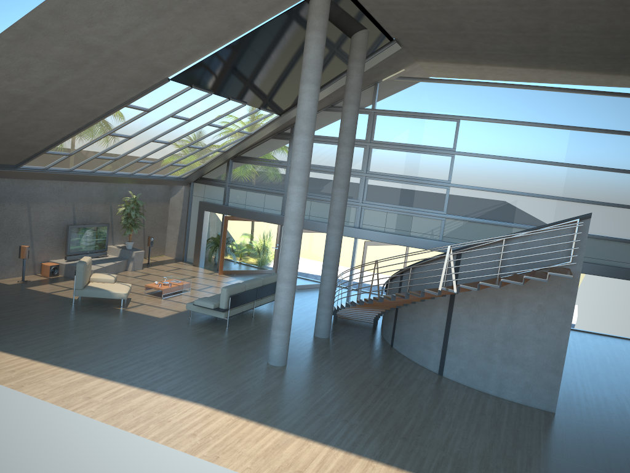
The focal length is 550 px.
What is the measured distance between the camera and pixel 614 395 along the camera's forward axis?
36.6 ft

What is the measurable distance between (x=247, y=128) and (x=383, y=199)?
14.6 feet

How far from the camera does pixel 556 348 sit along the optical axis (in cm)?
975

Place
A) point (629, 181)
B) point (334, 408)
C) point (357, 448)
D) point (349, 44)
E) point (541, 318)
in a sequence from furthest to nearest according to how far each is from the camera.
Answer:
point (629, 181) > point (349, 44) > point (541, 318) > point (334, 408) > point (357, 448)

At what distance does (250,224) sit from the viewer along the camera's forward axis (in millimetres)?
18586

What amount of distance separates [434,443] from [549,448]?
6.15ft

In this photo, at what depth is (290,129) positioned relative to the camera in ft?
56.1

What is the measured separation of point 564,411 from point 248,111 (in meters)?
10.1

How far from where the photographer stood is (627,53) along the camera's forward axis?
11849 mm

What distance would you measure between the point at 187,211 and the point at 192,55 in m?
9.77

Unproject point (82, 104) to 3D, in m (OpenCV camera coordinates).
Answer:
(-4.63, -2.62, 10.84)

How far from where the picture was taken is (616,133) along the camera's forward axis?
14097 mm

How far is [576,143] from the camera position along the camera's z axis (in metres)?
14.4

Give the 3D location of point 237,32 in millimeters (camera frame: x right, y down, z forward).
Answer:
(-1446, -3778, 10137)

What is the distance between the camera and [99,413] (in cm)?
774

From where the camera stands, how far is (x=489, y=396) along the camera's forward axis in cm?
1023

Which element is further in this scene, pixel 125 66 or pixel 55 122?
pixel 55 122

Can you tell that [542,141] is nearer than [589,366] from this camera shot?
No

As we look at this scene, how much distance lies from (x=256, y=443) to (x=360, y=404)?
230cm

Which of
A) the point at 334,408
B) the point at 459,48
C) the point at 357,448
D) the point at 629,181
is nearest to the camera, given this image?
the point at 357,448

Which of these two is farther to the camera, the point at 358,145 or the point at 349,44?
the point at 358,145

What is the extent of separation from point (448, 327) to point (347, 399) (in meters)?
2.84

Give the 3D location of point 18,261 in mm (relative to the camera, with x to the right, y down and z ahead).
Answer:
(-7926, 667, 14599)
